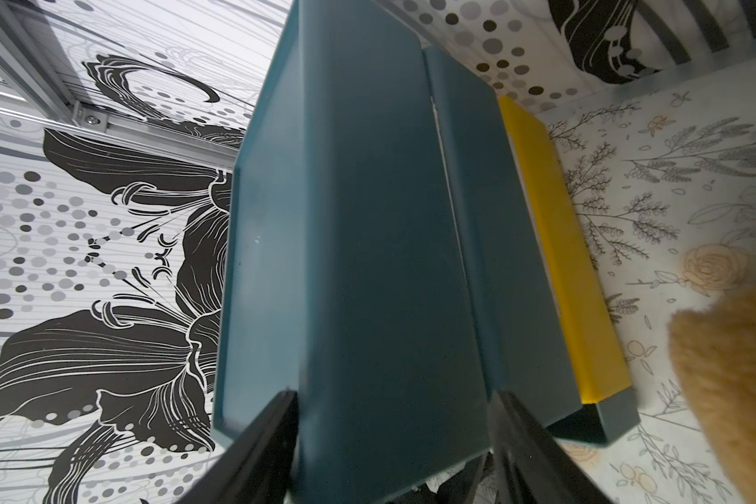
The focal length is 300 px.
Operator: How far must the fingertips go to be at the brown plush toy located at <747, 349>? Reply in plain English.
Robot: Straight-line range from the fingertips to the brown plush toy located at <747, 349>: 10.9 cm.
